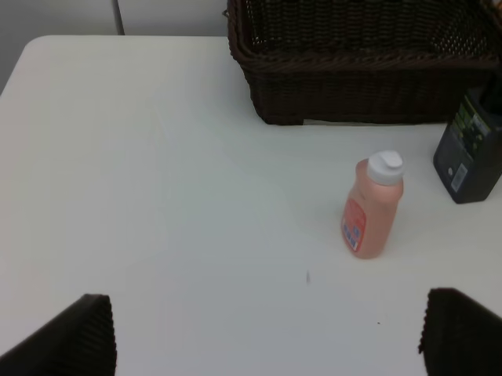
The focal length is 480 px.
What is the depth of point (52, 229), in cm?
45.7
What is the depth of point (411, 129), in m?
0.558
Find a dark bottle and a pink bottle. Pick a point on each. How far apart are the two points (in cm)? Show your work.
Dark bottle: pixel (471, 153), depth: about 44.6 cm
Pink bottle: pixel (372, 205), depth: about 38.8 cm
Difference across the image: about 11.5 cm
Depth difference = 44.6 - 38.8 = 5.8 cm
Straight-line distance = sqrt(difference across the image^2 + depth difference^2) = sqrt(11.5^2 + 5.8^2) = 12.9 cm
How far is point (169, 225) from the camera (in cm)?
46.2
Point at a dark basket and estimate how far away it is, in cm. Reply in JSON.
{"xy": [353, 70], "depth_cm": 47.1}
